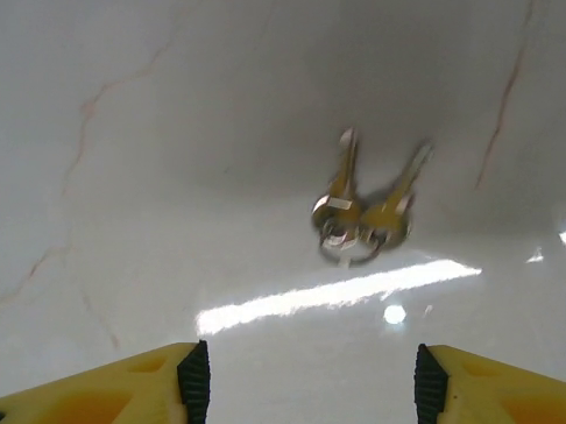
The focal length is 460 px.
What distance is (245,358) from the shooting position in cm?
14.3

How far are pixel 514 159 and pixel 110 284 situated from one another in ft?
0.393

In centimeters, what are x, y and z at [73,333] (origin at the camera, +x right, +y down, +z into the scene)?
(-7.0, 4.0, 15.6)

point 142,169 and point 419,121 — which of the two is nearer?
point 419,121

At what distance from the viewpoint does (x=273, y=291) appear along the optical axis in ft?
0.431

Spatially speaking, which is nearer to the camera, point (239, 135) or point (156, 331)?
point (239, 135)

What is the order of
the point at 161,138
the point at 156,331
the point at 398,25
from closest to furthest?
the point at 398,25
the point at 161,138
the point at 156,331

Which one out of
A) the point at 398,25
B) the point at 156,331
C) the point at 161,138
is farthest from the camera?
the point at 156,331

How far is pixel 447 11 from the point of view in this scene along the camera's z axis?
9.5 centimetres

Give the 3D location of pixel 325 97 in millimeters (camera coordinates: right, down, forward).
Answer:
(10, -27, 108)

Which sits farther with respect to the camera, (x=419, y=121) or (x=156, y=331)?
(x=156, y=331)

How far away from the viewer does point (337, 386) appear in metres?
0.139

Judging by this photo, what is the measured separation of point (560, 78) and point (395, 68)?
0.116 ft

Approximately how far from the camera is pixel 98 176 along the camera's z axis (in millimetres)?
130

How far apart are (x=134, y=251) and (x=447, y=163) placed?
0.299 ft

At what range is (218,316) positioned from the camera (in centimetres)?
13.9

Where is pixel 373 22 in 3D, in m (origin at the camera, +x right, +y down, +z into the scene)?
(0.020, -0.042, 0.099)

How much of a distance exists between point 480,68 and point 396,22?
2.1cm

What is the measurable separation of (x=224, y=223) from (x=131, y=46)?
51mm

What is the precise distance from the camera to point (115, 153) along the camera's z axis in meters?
0.126

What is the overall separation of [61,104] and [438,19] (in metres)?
0.098

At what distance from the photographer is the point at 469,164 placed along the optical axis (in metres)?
0.105

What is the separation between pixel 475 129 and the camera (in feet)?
0.335
